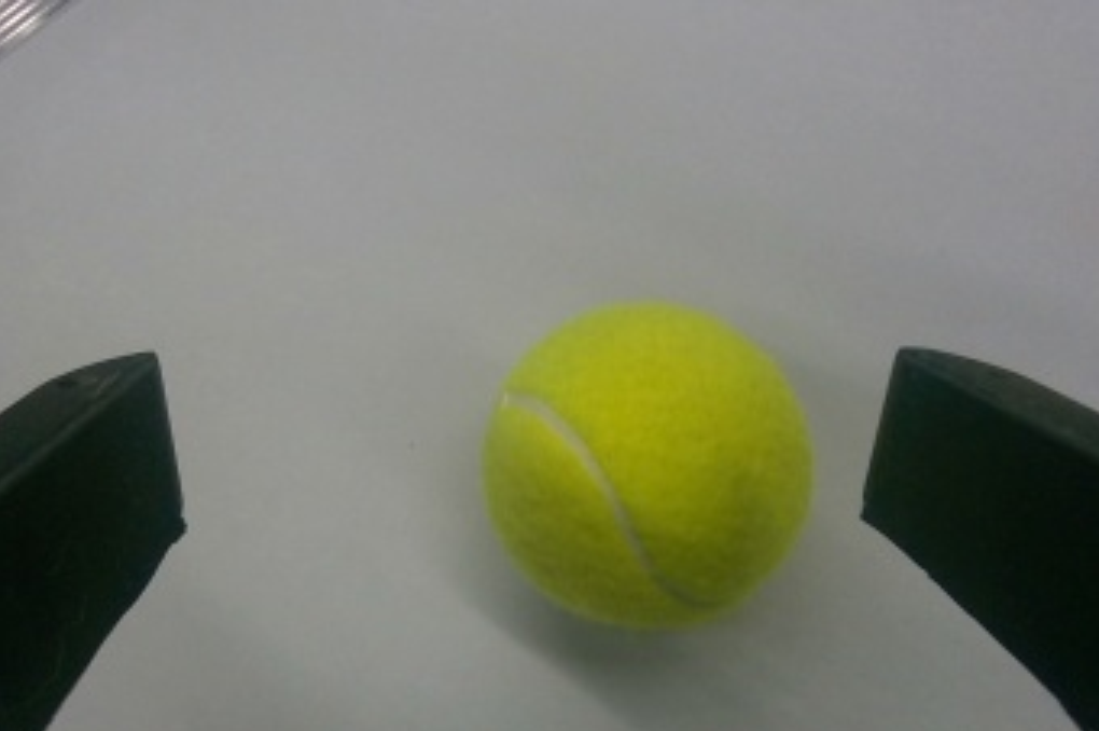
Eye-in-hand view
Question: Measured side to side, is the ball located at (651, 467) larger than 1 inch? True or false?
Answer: True.

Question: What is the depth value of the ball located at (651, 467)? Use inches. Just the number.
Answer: 4.6

